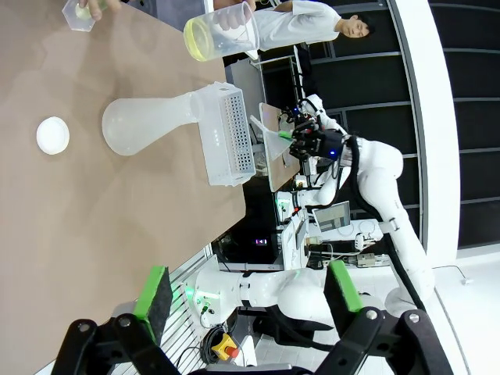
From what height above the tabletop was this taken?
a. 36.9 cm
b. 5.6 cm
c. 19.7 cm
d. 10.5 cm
a
